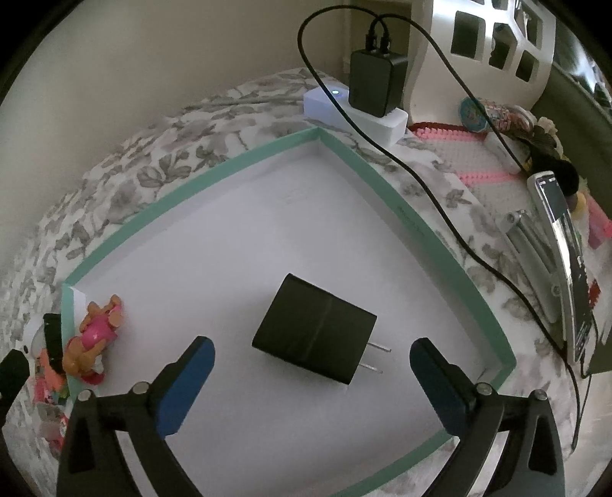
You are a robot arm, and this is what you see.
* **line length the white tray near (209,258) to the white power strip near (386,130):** 196mm
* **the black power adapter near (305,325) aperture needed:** 50mm
